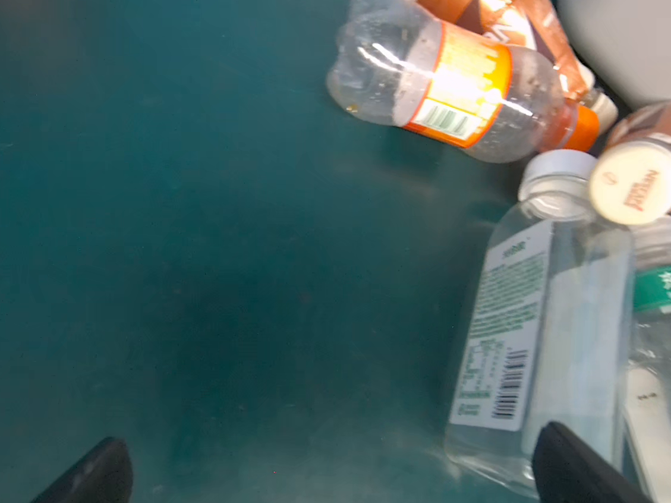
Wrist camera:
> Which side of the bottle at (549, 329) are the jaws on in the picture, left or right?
left
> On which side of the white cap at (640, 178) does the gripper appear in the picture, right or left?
left
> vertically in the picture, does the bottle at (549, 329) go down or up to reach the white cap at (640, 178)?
up
